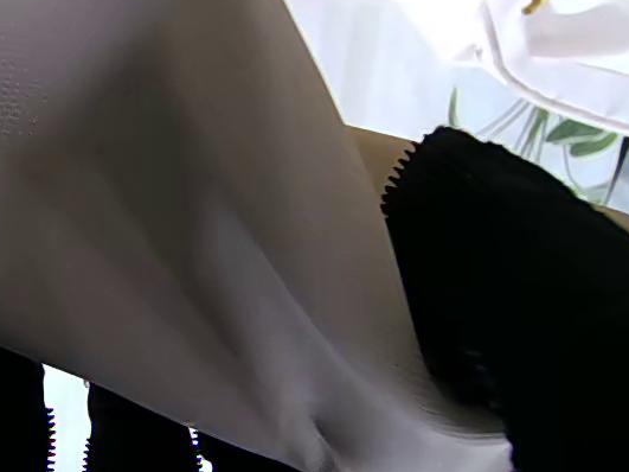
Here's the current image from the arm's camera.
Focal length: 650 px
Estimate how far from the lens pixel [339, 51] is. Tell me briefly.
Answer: Roughly 27.2 inches from the viewpoint.
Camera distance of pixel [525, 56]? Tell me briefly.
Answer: Approximately 21.7 inches.
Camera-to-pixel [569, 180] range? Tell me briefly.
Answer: Around 44.0 inches.
